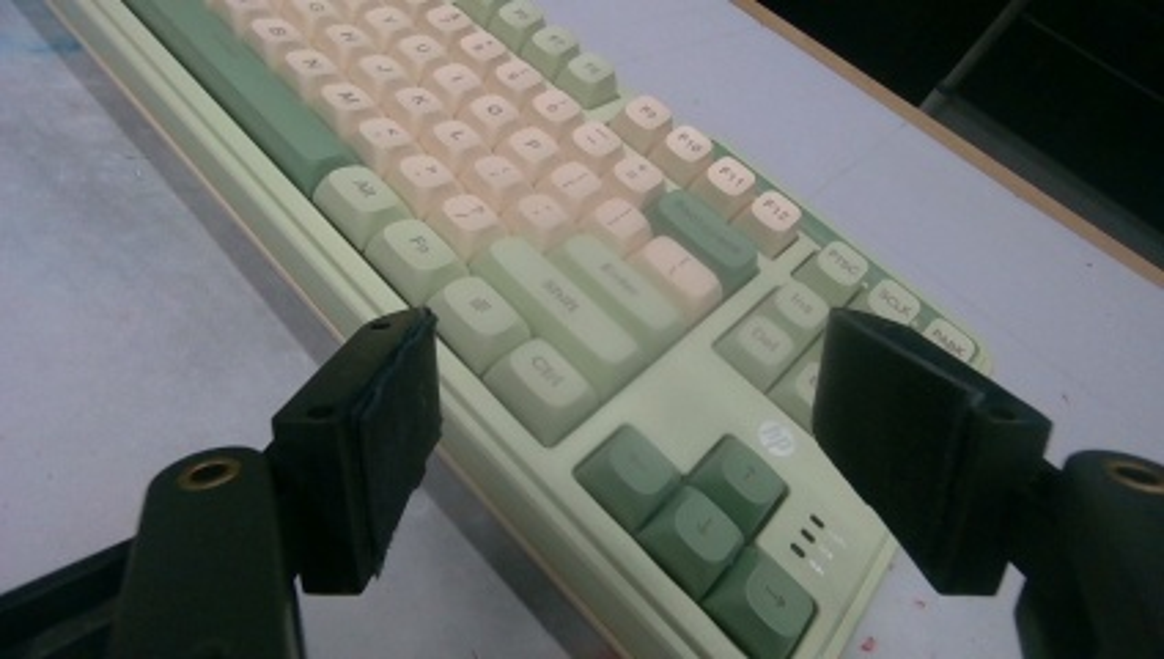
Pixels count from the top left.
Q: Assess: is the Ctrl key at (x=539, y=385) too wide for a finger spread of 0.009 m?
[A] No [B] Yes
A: [B] Yes
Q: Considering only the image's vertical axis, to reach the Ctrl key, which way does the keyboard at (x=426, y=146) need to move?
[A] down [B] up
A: [A] down
